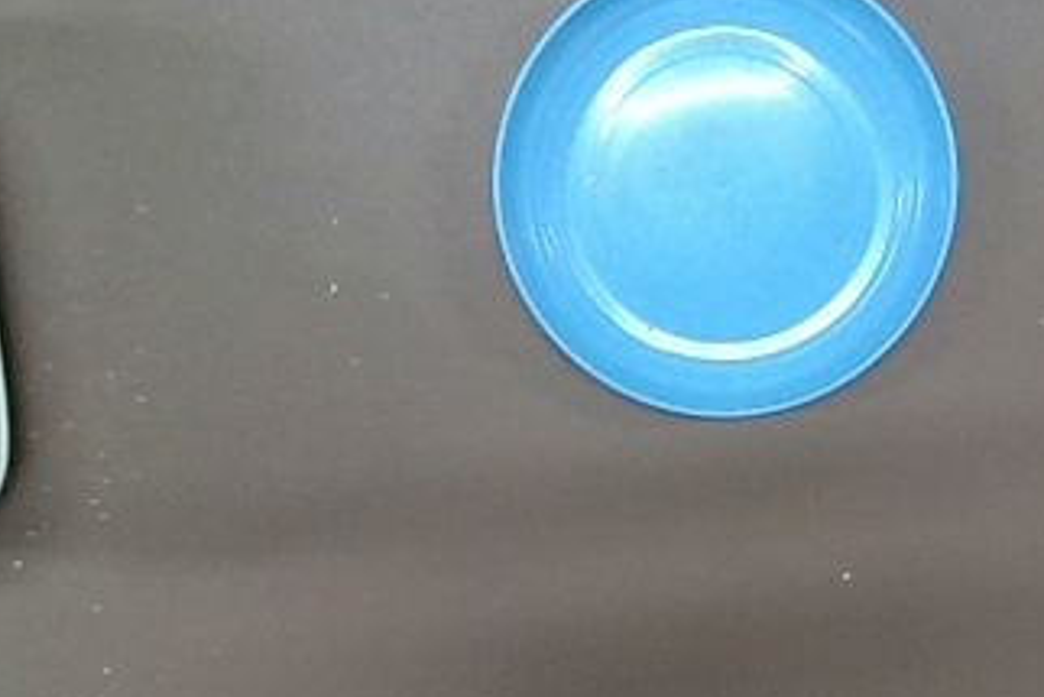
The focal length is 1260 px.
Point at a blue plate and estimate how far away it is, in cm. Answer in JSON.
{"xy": [727, 137], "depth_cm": 55.1}
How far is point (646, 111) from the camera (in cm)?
54.7
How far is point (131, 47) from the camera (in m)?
0.55
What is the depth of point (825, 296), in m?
0.56
